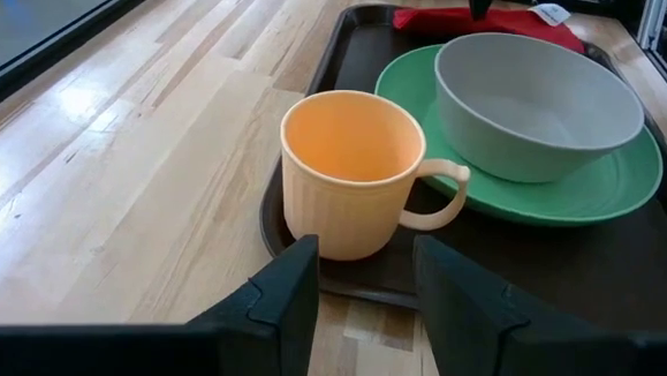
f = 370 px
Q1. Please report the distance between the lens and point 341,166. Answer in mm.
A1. Somewhere near 281 mm.

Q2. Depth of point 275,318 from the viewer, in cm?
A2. I'd say 6.1 cm.

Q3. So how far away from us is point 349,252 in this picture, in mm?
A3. The depth is 243 mm.

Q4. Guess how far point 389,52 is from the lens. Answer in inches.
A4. I'd say 18.8 in.

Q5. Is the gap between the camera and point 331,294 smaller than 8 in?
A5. no

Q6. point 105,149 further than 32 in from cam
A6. no

